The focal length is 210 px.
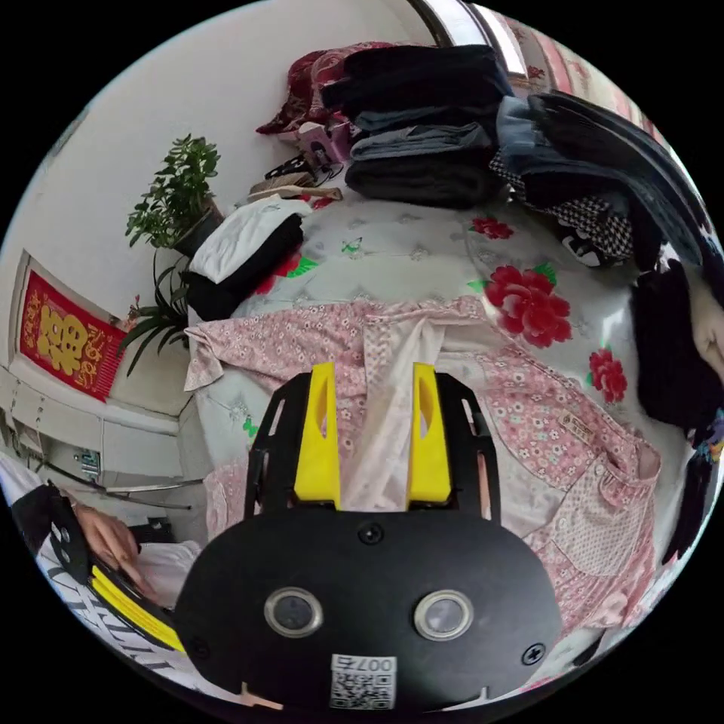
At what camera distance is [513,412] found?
16.7 centimetres

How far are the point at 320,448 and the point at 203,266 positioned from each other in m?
0.39

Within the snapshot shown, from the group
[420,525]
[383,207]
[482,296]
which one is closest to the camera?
[420,525]

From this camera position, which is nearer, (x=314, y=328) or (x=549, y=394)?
(x=549, y=394)

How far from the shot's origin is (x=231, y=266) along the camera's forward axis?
26.0 cm

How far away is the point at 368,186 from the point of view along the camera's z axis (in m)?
0.34

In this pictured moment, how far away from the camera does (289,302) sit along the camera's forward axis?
30.5 centimetres

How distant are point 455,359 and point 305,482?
17.8cm

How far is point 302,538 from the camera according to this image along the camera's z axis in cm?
4.1

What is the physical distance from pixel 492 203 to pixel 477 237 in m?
0.13

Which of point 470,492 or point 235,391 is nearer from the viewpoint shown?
point 470,492

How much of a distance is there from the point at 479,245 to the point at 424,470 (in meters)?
0.32

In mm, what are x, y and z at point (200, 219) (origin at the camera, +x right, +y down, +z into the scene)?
(-439, -394, 373)

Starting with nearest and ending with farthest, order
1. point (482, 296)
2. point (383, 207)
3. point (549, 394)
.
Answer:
point (549, 394)
point (482, 296)
point (383, 207)

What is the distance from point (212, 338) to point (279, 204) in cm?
26.6

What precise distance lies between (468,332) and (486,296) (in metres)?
0.07

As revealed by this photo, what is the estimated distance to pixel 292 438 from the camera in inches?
2.91

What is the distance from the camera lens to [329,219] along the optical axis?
37.3 cm

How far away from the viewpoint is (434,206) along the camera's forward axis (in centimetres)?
30.4

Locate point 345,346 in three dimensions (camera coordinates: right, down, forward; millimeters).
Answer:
(-21, -23, 236)

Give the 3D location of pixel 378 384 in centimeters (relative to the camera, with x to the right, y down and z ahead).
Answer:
(1.4, 1.6, 19.7)

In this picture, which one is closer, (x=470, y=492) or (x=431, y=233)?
(x=470, y=492)

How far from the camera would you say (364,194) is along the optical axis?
0.36 metres
